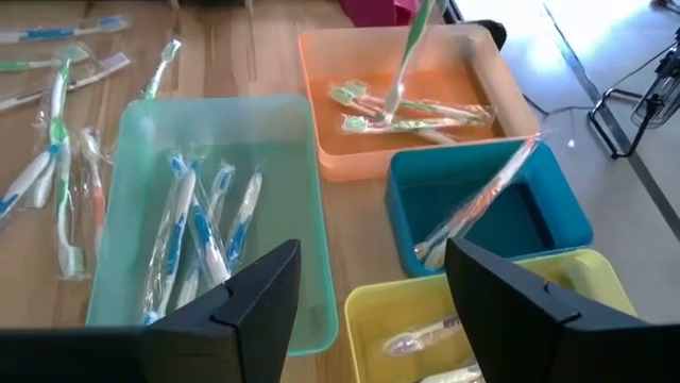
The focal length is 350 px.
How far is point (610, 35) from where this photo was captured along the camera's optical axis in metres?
2.01

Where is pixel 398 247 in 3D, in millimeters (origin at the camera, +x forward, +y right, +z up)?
(356, 54, -58)

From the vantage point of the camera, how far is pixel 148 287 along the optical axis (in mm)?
318

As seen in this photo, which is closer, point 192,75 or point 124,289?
point 124,289

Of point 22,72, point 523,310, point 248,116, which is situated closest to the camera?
point 523,310

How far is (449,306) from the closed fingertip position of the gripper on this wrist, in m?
0.27

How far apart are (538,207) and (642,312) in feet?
4.24

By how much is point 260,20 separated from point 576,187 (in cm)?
149.9

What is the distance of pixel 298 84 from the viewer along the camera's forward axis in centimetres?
46.1

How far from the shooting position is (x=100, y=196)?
35.3 cm

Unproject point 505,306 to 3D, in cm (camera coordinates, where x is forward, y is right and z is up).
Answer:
(7.4, 3.4, -2.5)

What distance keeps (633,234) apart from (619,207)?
120 millimetres

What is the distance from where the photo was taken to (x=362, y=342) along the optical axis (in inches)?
12.60

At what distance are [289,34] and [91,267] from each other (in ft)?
1.26

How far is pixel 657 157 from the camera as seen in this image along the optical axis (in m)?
1.61

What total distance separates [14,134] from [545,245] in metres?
0.60

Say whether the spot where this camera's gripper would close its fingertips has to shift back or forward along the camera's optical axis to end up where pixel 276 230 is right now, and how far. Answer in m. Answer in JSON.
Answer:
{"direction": "forward", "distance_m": 0.255}

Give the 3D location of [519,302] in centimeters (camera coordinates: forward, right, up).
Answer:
(6.9, 3.4, -2.2)

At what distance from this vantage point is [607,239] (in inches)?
54.17

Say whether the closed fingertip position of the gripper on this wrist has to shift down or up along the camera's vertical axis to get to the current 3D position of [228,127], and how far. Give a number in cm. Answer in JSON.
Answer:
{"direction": "up", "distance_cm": 9.1}

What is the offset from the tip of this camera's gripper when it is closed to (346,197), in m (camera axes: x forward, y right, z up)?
(0.284, -0.011, 0.011)

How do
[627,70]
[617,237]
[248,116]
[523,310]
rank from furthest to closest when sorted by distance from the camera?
[627,70] → [617,237] → [248,116] → [523,310]

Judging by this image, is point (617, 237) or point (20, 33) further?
point (617, 237)

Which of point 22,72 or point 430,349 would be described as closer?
point 430,349

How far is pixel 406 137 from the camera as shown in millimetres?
438

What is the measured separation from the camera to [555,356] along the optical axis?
0.06 meters

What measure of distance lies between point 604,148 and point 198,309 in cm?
198.7
